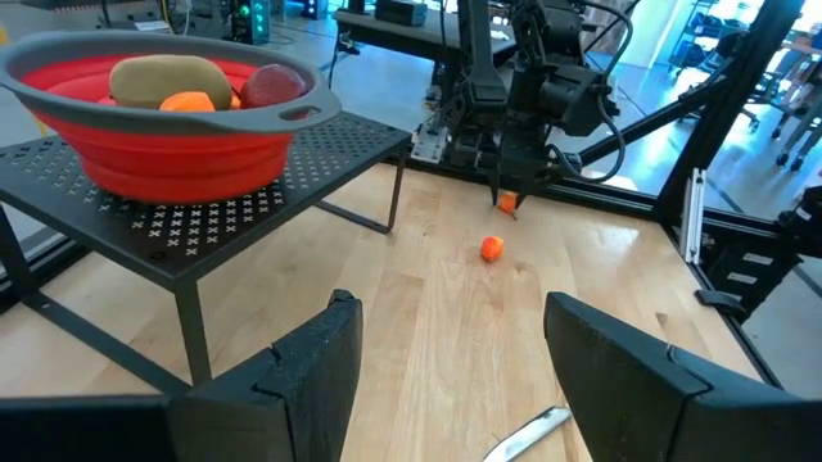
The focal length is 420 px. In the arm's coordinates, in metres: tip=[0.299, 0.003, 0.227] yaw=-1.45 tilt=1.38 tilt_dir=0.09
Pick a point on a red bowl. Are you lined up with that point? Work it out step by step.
Red bowl: at (163, 158)
Spot straight below the gripper: below the picture
Offset right in the picture ≈ -0.153 m
Offset up in the picture ≈ 0.145 m
Picture right, in the arm's axes = (cos(yaw), sin(yaw)) = (cos(-1.45), sin(-1.45)) = (0.121, -0.993)
Picture up, in the arm's axes = (-sin(yaw), cos(yaw)) = (0.993, 0.121)
Move = offset right × picture right + offset up × picture up = -0.153 × (0.121, -0.993) + 0.145 × (0.993, 0.121) = (0.125, 0.169) m
Target = tip + move = (0.299, 0.003) + (0.125, 0.169) = (0.424, 0.172) m
Length of the move = √(0.125² + 0.169²) = 0.210 m
Lined up (within 0.02 m)? 0.210 ≥ 0.02, so no
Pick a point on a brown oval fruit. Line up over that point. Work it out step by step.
Brown oval fruit: at (275, 85)
Spot straight below the gripper: below the picture
Offset right in the picture ≈ -0.106 m
Offset up in the picture ≈ 0.207 m
Picture right, in the arm's axes = (cos(yaw), sin(yaw)) = (cos(-1.45), sin(-1.45)) = (0.121, -0.993)
Picture up, in the arm's axes = (-sin(yaw), cos(yaw)) = (0.993, 0.121)
Move = offset right × picture right + offset up × picture up = -0.106 × (0.121, -0.993) + 0.207 × (0.993, 0.121) = (0.193, 0.130) m
Target = tip + move = (0.299, 0.003) + (0.193, 0.130) = (0.492, 0.133) m
Length of the move = √(0.193² + 0.130²) = 0.233 m
Lined up before the move (within 0.02 m)? 0.233 ≥ 0.02, so no
